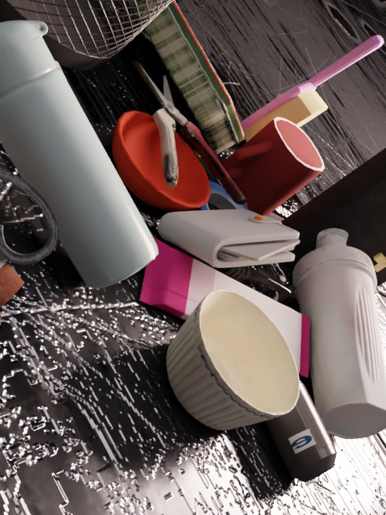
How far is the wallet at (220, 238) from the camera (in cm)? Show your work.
Opposite edges: (160, 236), (299, 236)
Actual size parallel to the image plane ≈ 13.4 cm
Size in pixels = 299 − 160 = 139 px
Focal length ≈ 720 px
Depth = focal length × actual size ÷ size in pixels = 720 × 13.4 ÷ 139 = 69.4 cm
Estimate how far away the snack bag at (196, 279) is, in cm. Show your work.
Opposite edges: (145, 268), (309, 344)
Actual size parallel to the image plane ≈ 17.1 cm
Size in pixels = √((309 − 145)² + (344 − 268)²) = 181 px
Depth = focal length × actual size ÷ size in pixels = 720 × 17.1 ÷ 181 = 68.0 cm
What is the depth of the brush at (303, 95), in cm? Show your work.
Opposite edges: (243, 133), (384, 43)
Actual size parallel to the image plane ≈ 21.9 cm
Size in pixels = √((384 − 243)² + (133 − 43)²) = 167 px
Depth = focal length × actual size ÷ size in pixels = 720 × 21.9 ÷ 167 = 94.4 cm
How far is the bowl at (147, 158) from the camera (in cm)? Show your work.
Opposite edges: (113, 132), (207, 201)
Actual size parallel to the image plane ≈ 12.0 cm
Size in pixels = √((207 − 113)² + (201 − 132)²) = 117 px
Depth = focal length × actual size ÷ size in pixels = 720 × 12.0 ÷ 117 = 73.8 cm
